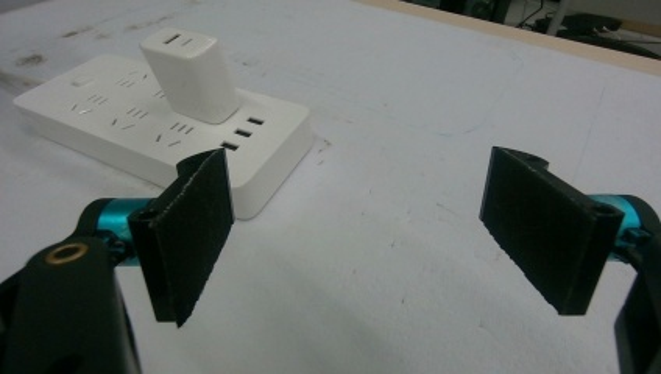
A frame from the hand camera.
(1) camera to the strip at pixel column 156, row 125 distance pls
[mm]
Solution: 226
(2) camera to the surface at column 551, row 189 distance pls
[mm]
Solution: 79
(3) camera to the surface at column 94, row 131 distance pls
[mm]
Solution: 224
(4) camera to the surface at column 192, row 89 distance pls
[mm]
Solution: 207
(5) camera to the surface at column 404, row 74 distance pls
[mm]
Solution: 324
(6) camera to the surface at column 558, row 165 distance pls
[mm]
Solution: 234
